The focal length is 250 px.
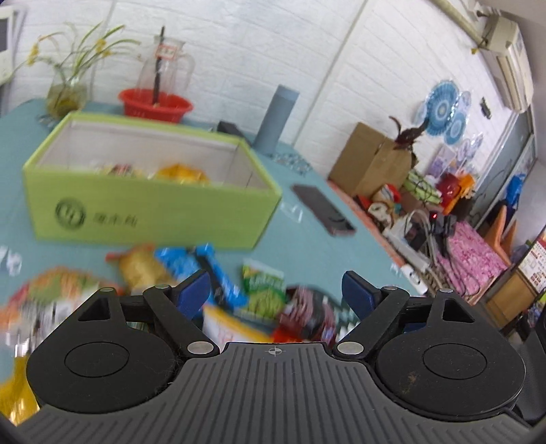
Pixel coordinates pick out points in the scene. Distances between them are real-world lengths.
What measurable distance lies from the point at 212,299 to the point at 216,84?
60.8 cm

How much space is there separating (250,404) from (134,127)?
36.8 centimetres

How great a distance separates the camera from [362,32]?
646 millimetres

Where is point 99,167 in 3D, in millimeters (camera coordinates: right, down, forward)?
(-252, -66, 290)

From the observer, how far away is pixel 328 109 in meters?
0.81

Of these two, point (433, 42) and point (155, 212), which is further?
point (433, 42)

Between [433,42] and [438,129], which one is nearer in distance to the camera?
[433,42]

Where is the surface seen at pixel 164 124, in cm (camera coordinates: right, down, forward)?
(-16.5, -12.9, 32.6)

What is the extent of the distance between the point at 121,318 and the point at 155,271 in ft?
0.49

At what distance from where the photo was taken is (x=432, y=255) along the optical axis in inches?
28.54

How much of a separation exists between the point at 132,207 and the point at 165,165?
0.543ft

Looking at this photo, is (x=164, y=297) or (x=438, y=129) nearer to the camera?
(x=164, y=297)

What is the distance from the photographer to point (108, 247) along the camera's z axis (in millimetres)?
230

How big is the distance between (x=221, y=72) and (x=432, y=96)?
0.94 meters

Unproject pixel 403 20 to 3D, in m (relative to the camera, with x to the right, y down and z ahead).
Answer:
(0.457, -0.708, 0.642)

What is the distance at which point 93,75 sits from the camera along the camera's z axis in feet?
1.51

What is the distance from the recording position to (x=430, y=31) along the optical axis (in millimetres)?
697

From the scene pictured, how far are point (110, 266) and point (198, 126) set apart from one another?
19.93 inches

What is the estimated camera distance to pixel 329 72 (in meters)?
0.72

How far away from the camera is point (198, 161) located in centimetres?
38.7

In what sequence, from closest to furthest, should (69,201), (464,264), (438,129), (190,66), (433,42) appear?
(69,201), (190,66), (433,42), (464,264), (438,129)

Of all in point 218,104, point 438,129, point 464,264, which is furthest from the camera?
point 438,129

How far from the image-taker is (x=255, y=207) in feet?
0.93
